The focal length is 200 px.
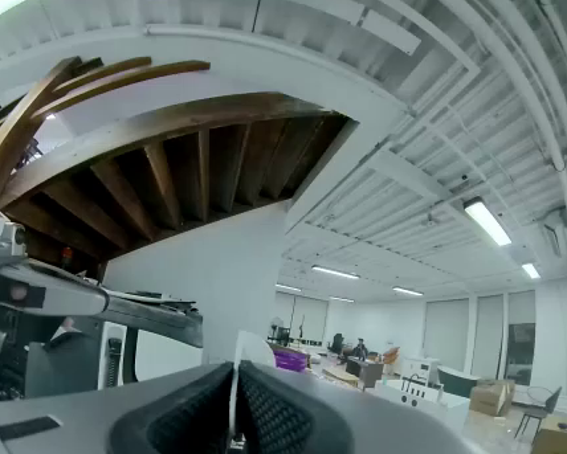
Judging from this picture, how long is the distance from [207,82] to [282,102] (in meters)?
0.427

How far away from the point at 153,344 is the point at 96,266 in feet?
5.535

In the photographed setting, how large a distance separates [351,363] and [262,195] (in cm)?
410.4

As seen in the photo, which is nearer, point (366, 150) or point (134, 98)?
point (134, 98)

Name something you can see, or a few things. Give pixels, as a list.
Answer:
- thin white scoop (233, 413)

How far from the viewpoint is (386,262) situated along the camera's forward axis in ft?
12.686

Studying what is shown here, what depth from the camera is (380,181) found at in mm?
2152

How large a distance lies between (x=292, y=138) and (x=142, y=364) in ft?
5.368

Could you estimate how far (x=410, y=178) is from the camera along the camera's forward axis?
1.741 meters

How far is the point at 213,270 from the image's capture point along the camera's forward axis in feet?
6.174

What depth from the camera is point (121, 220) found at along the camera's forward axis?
51.29 inches

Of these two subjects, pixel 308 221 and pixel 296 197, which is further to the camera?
pixel 308 221

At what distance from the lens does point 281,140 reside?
1.372 meters

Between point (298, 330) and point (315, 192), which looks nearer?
point (315, 192)

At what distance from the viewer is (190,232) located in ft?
6.199

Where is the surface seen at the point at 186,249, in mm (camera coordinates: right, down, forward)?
(-963, 204, 1823)

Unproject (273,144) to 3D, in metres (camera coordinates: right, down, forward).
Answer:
(-0.057, -0.579, 1.403)

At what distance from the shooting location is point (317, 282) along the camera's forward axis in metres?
4.694
